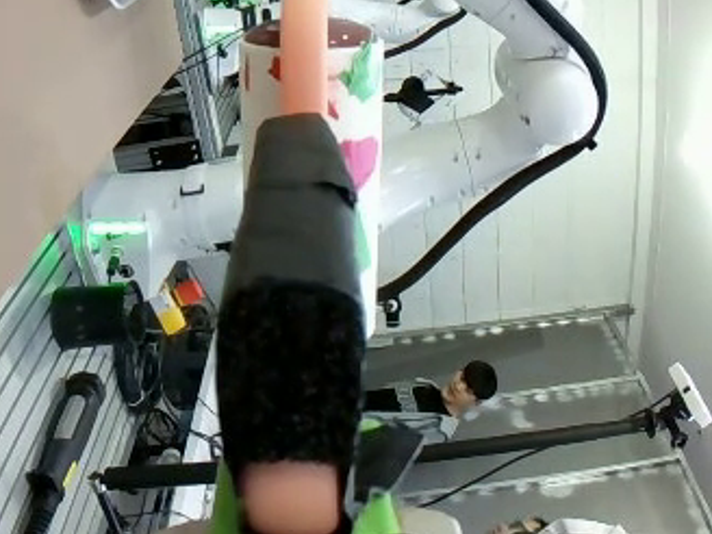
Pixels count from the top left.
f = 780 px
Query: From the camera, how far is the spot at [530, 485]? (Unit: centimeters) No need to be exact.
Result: It's 353 cm away.
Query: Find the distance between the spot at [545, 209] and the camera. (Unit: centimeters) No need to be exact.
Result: It's about 458 cm away.
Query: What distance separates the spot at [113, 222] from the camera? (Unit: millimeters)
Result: The camera is 1020 mm from the spot at [113, 222].
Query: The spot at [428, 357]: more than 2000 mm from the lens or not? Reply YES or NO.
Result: YES
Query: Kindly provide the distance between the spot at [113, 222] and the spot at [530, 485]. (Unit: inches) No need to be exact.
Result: Best guess: 117 in.
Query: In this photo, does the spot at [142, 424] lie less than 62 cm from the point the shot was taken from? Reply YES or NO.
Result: NO
